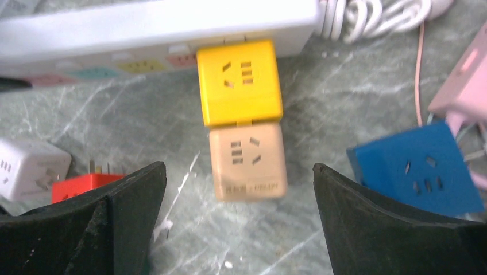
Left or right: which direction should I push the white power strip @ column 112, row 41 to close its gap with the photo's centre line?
Right
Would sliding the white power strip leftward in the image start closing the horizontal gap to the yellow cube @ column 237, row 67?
No
